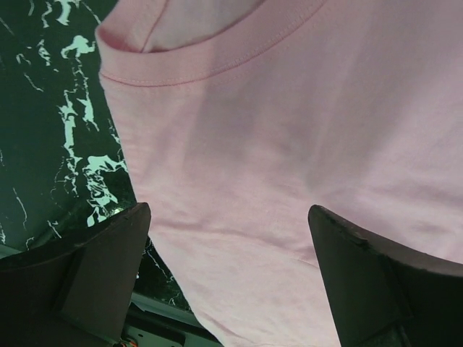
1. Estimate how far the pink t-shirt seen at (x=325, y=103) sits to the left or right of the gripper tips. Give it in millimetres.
Right 50 millimetres.
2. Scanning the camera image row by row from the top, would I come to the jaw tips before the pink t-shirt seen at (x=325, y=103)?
No.
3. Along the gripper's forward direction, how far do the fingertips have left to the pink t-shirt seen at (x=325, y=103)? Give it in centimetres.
Around 4.1 centimetres.
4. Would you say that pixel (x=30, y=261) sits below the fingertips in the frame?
Yes.
